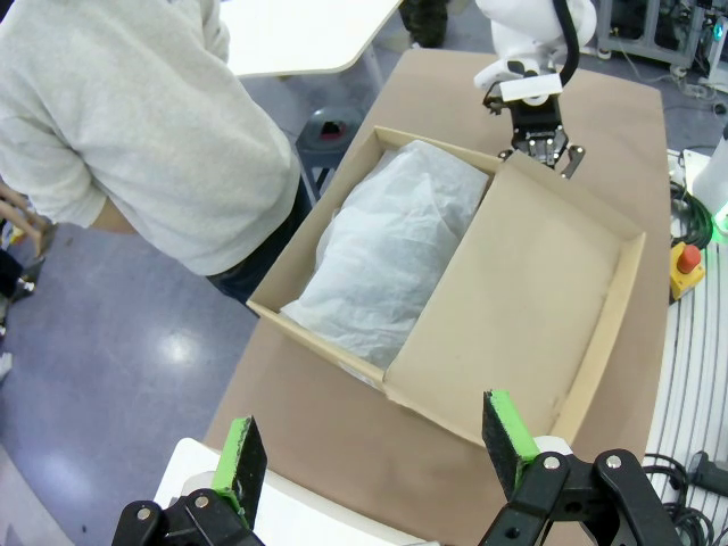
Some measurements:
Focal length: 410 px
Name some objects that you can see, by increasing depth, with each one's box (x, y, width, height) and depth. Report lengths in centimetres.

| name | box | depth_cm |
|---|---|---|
| open cardboard box | [248, 127, 397, 318] | 48.3 |
| white tissue paper | [281, 141, 207, 229] | 50.4 |
| red emergency stop button | [677, 245, 25, 29] | 52.7 |
| dark stool | [296, 107, 67, 97] | 153.5 |

